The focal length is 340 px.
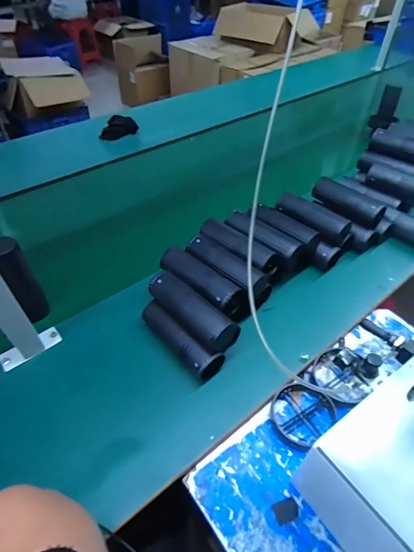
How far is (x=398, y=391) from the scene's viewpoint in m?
0.415

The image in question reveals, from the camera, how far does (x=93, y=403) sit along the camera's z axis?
1.795 ft

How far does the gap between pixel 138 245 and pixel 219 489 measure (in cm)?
74.1

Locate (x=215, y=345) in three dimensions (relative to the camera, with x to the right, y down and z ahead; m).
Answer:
(0.013, 0.107, 0.522)

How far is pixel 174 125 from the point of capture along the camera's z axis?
136.0 centimetres

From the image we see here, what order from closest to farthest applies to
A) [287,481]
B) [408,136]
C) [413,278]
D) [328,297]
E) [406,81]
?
[287,481], [328,297], [408,136], [413,278], [406,81]

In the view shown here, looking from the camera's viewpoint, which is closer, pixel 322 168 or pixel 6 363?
pixel 6 363

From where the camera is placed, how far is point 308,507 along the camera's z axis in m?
0.457

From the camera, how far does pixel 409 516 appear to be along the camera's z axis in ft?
1.069

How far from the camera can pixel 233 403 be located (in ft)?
1.839

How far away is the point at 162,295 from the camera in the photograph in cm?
58.6

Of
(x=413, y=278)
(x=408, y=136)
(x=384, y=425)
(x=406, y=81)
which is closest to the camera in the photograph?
(x=384, y=425)

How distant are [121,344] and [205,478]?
0.254 metres

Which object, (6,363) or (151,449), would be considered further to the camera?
(6,363)

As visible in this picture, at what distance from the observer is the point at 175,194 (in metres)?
1.075

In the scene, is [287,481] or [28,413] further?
[28,413]

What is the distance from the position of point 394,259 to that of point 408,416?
1.519 ft

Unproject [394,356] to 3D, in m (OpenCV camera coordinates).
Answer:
(0.283, 0.122, 0.513)

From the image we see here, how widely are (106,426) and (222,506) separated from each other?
205 mm

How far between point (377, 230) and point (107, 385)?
65.7 centimetres

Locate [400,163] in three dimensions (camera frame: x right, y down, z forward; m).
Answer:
(0.495, -0.288, 0.879)

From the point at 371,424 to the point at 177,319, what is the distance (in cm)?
31.2

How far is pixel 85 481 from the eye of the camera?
0.466m
